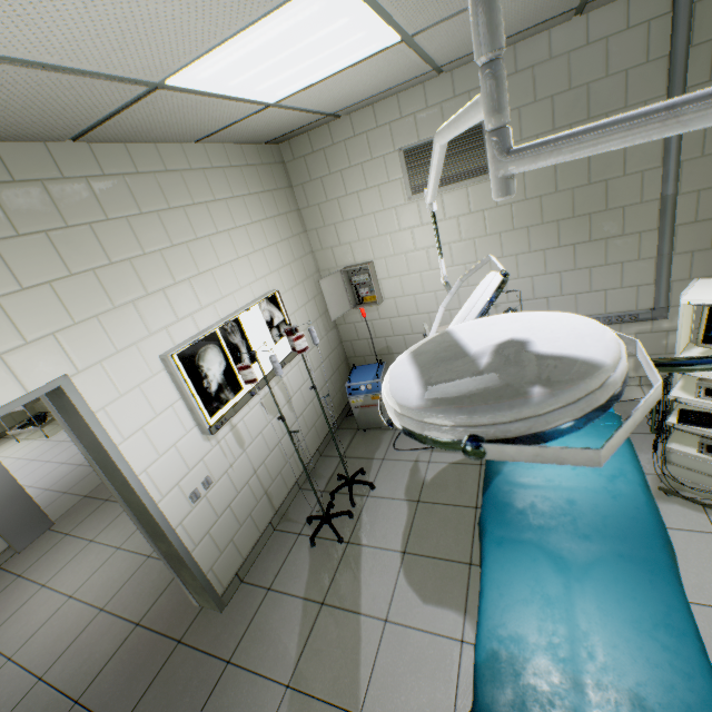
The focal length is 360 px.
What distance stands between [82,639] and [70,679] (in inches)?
11.9

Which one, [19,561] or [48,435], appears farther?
[48,435]

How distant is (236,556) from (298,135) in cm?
411

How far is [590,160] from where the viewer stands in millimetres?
3049

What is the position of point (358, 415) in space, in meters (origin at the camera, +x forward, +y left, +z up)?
(4.15, -0.03, -0.69)

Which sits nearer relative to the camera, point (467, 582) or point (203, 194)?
point (467, 582)

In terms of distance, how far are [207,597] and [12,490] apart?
312cm

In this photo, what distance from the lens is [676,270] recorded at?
126 inches

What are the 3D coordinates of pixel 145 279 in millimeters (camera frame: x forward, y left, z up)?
(2432, 1440, 521)

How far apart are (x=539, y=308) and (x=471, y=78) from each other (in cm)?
223

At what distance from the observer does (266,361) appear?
3.33 meters

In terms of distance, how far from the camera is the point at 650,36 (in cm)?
260

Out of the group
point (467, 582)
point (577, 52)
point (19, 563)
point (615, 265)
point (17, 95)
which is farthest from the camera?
point (19, 563)

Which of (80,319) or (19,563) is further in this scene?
(19,563)

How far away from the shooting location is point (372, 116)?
3477mm

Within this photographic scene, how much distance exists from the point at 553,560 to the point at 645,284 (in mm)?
2964

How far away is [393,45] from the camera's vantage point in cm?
214

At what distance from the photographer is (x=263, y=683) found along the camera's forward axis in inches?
89.3

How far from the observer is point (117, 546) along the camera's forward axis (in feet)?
12.3

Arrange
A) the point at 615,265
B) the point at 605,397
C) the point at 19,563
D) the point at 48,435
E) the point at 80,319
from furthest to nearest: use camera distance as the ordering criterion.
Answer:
the point at 48,435 → the point at 19,563 → the point at 615,265 → the point at 80,319 → the point at 605,397

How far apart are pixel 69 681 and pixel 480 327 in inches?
151

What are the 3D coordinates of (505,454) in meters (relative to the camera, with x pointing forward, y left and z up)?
(0.70, -0.29, -0.19)

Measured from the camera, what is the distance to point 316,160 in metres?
3.87
